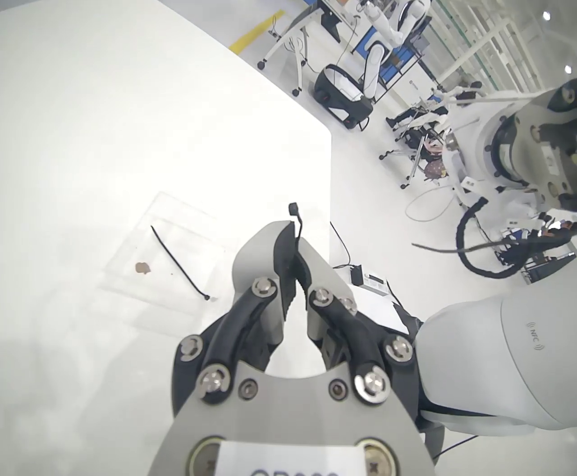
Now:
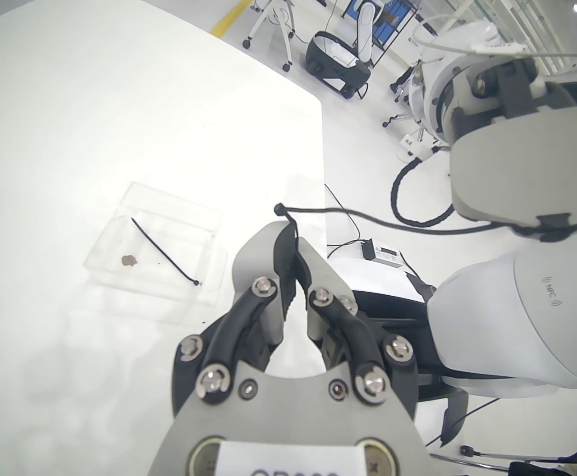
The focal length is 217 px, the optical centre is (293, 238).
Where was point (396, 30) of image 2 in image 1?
[400, 72]
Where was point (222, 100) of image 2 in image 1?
[244, 120]
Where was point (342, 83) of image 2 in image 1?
[346, 114]
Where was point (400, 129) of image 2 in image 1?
[395, 163]
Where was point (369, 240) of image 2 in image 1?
[359, 266]
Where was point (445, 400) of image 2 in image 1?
[423, 435]
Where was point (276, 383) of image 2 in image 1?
on the gripper
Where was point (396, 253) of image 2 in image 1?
[383, 282]
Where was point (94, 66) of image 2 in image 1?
[127, 71]
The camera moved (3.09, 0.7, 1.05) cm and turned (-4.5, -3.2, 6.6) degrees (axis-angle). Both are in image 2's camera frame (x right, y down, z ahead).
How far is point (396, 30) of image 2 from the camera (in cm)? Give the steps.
Match in image 1: (400, 72)
Lens distortion: too large to triangulate
Depth by eye ≈ 332.1 cm
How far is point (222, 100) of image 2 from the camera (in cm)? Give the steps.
Match in image 1: (244, 120)
Lens distortion: small
With the camera's turn undone = (244, 120) rotated by (4.5, 3.2, -6.6) degrees = (240, 105)
Disparity in x = 240 − 222 = 18 px
Pixels from centre = 240 − 293 = -53 px
Depth = (focal length × move right − pixels from centre × move ahead) / disparity = (217 × 3.09 − (-53) × 1.05) / 18 = (670.53 − (-55.65)) / 18 = 726.18 / 18 = 40.3 cm
